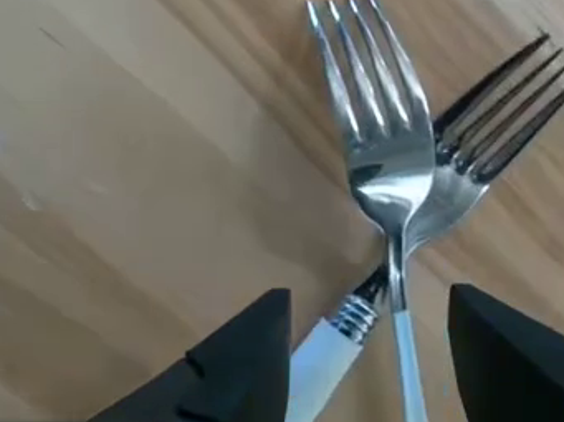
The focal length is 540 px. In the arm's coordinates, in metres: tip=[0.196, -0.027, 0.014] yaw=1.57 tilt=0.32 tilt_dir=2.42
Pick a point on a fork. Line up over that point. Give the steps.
Fork: pixel (470, 161)
Where the gripper would land: (337, 274)
Gap right in the image: about 0.037 m
Gap up in the image: about 0.029 m
Image right, in the arm's axes = (cos(yaw), sin(yaw)) = (cos(1.57), sin(1.57)) = (0.001, 1.000)
Image up, in the arm's axes = (-sin(yaw), cos(yaw)) = (-1.000, 0.001)
Move = gap right * image right + gap up * image up = 0.037 * (0.001, 1.000) + 0.029 * (-1.000, 0.001) = (-0.029, 0.037) m
Goal = tip + move = (0.196, -0.027) + (-0.029, 0.037) = (0.167, 0.010) m
Length of the move = sqrt((-0.029)^2 + 0.037^2) = 0.047 m
Lined up to begin with (within 0.02 m)? 0.047 >= 0.02, so no
